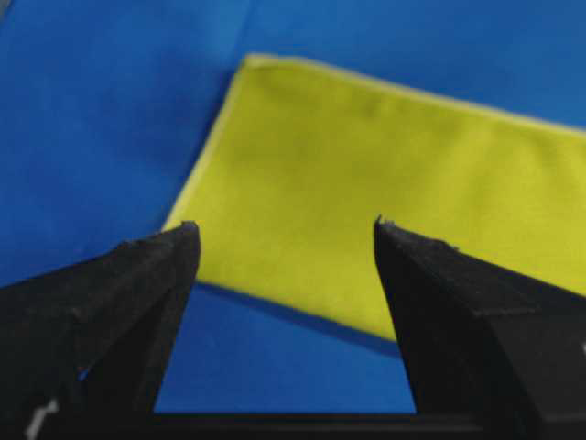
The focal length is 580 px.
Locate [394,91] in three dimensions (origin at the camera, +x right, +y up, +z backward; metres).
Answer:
(0.060, 0.067, -0.310)

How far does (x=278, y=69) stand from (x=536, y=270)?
0.169 m

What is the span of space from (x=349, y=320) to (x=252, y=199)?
0.075 meters

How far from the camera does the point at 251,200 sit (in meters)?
0.280

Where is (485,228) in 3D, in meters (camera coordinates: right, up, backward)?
(0.091, -0.006, -0.261)

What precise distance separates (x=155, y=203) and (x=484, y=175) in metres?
0.156

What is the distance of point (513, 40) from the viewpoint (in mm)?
327

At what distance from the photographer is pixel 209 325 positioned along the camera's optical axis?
25.1cm

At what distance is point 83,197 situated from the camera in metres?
0.277

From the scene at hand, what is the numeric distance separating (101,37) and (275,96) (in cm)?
11.8

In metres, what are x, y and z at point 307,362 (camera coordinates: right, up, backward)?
(0.010, -0.060, -0.240)

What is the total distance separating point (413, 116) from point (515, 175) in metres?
0.059

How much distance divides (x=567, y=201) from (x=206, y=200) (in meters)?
0.166

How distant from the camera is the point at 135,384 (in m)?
0.120

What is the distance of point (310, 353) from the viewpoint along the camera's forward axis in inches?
9.52

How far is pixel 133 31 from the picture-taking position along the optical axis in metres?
0.348

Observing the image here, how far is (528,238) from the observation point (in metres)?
0.257

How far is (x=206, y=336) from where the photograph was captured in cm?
24.8
